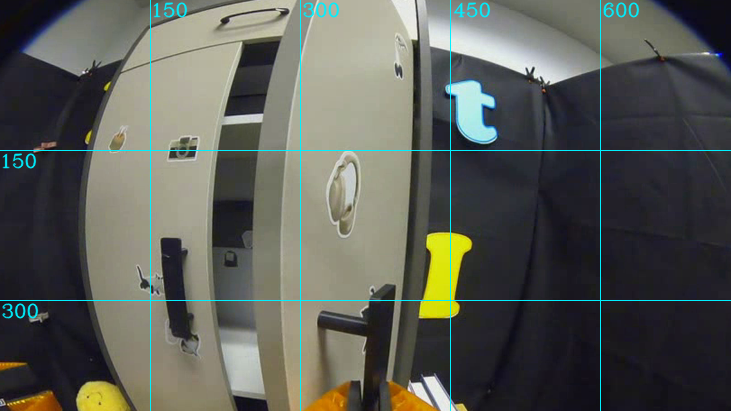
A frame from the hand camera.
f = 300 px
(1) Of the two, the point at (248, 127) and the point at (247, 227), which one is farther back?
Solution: the point at (247, 227)
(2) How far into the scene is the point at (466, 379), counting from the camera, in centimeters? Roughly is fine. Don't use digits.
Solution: seventy-three centimetres
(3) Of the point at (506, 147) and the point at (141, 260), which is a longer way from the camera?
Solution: the point at (506, 147)
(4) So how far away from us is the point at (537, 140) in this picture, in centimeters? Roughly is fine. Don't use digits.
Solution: eighty-one centimetres
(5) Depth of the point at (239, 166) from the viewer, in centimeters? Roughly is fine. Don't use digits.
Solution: fifty-seven centimetres
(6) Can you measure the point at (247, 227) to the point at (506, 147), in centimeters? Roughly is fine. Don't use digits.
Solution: seventy-five centimetres
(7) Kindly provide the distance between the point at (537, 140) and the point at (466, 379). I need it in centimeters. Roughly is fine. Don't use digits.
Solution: ninety-two centimetres
